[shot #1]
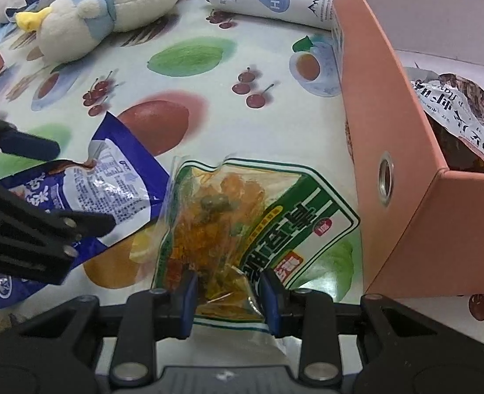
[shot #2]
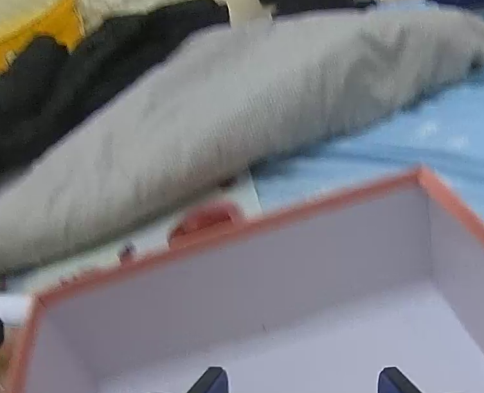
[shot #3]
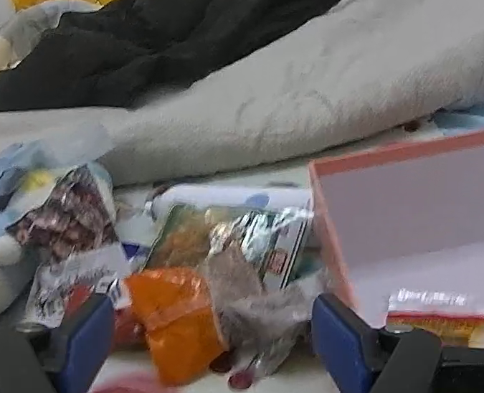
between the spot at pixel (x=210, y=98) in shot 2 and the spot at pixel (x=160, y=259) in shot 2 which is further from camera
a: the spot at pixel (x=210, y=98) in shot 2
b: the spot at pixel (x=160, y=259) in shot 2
a
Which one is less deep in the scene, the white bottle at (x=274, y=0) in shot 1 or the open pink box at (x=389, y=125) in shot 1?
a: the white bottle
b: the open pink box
b
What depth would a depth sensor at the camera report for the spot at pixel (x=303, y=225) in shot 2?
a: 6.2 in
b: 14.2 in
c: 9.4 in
b
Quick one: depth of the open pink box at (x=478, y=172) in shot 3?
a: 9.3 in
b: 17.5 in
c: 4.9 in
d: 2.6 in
b
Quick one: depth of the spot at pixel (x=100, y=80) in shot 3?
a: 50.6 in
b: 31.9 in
b
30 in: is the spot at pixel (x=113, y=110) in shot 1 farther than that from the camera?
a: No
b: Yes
a
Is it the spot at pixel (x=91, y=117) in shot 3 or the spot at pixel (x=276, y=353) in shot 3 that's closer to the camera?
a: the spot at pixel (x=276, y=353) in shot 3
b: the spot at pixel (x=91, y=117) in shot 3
a
